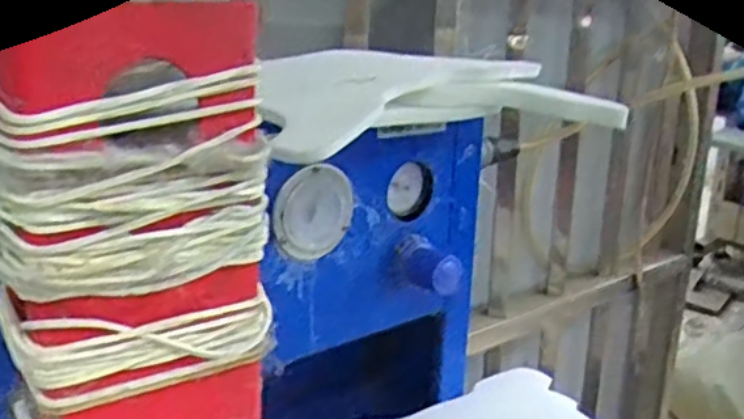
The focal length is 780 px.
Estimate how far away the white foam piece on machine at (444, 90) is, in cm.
46.6
